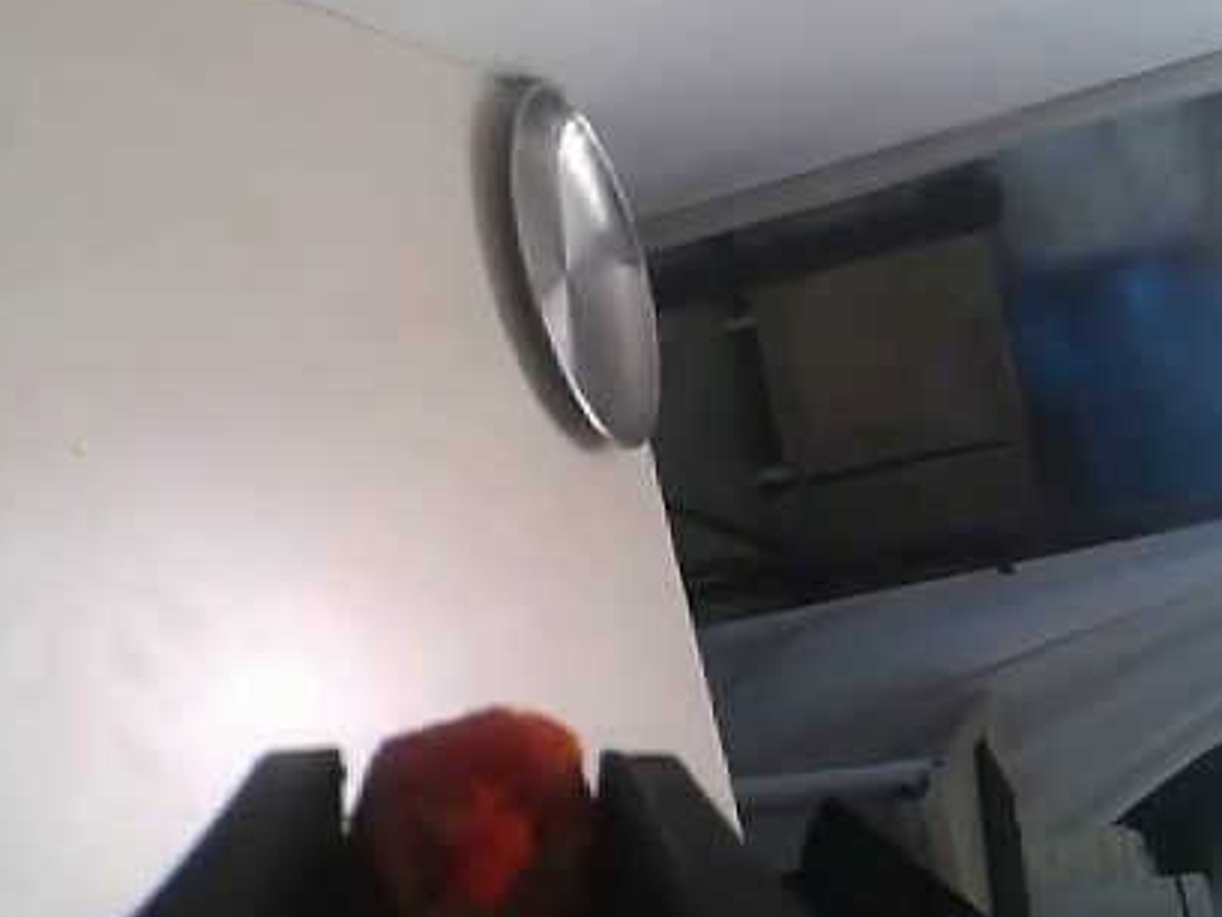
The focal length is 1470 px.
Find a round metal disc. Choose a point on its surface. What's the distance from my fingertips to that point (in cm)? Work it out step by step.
Where the fingertips would meet: at (484, 861), depth ≈ 12.0 cm
Round metal disc: at (579, 247), depth ≈ 84.6 cm
Forward = object depth − fingertip depth = 84.6 − 12.0 = 72.6 cm
Right of the fingertips ≈ 6.5 cm
Down from the fingertips ≈ -15.9 cm
Straight-line distance = √(forward² + right² + down²) = √(72.6² + 6.5² + (-15.9)²) = 74.6 cm
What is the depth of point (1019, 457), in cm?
355.8
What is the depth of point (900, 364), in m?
3.682
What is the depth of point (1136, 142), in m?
3.499
